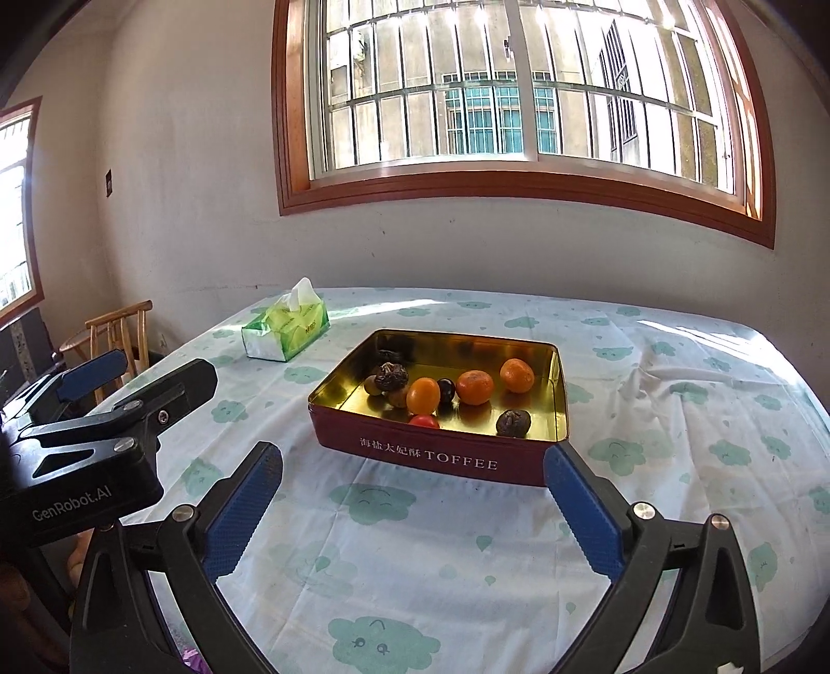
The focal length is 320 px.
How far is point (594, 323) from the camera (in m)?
0.528
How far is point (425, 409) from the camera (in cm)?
32.3
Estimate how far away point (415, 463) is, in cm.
26.7
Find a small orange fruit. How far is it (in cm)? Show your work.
Location: (517, 375)
Edge pixels: (510, 390), (524, 361)
Size in pixels = sqrt((524 - 510)^2 + (390 - 361)^2) = 32 px
Physical size: about 3.6 cm
Depth = focal length * physical size / size in pixels = 320 * 3.6 / 32 = 36.0 cm
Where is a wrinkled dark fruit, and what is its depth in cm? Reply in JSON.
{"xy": [514, 422], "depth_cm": 28.8}
